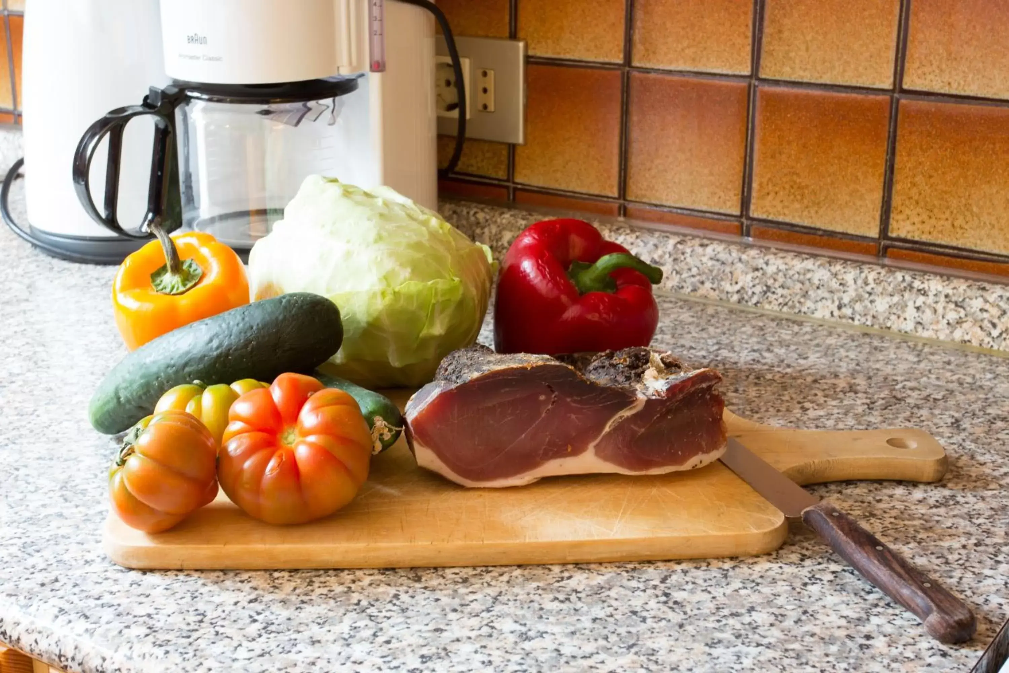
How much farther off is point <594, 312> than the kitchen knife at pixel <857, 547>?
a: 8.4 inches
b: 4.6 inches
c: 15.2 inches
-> a
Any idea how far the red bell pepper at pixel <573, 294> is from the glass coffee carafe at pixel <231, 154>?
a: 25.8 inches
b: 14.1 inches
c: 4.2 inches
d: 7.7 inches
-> b
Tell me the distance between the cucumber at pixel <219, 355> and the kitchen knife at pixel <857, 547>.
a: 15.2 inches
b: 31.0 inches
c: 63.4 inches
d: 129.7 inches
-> a
